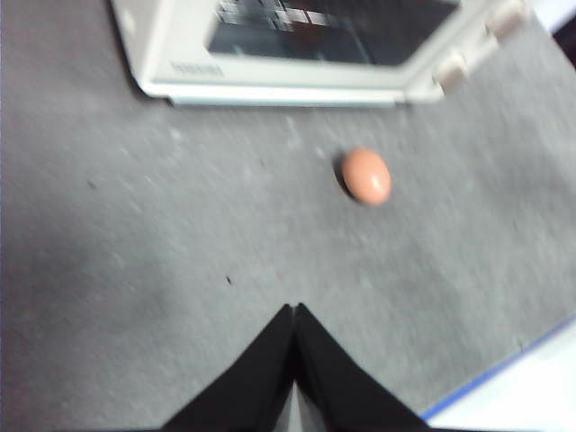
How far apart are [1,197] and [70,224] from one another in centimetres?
4.6

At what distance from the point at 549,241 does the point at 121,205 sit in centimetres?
52.9

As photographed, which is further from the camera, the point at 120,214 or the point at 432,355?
the point at 432,355

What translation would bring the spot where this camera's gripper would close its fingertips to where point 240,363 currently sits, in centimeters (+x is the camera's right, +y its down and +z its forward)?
(-1.3, 0.2, -3.5)

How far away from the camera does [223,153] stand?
0.374 metres

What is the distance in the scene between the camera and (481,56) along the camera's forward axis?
0.463 m

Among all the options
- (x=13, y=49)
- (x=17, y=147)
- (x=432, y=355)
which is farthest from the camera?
(x=432, y=355)

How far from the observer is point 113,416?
0.250 m

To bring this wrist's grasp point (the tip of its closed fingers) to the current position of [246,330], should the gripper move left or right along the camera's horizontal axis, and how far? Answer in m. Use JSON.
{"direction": "left", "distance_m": 0.038}

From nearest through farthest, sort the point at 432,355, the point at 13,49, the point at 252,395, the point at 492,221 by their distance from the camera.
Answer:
the point at 252,395
the point at 13,49
the point at 432,355
the point at 492,221

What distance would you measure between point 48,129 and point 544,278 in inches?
21.64

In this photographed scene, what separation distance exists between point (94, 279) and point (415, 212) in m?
0.325

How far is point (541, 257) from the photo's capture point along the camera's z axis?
0.522 meters

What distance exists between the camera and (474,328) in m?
0.416

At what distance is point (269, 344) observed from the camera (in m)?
0.095

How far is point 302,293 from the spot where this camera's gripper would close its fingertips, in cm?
22.5

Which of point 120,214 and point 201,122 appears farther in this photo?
point 201,122

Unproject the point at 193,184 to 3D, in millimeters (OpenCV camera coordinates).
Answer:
(-85, -28, 345)

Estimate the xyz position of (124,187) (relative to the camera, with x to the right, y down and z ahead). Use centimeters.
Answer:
(-13.1, -2.2, 31.6)

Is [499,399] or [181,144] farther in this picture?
[499,399]

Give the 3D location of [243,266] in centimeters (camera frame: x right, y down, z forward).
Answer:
(-4.2, 4.1, 33.1)

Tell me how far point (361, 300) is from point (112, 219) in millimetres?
218

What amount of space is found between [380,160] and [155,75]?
0.232m

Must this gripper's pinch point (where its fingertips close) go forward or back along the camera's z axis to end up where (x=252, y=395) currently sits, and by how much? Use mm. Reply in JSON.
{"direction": "back", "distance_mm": 48}

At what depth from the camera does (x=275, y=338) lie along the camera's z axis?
0.098m

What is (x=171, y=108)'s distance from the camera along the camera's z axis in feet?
1.213

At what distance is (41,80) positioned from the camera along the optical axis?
32.5 centimetres
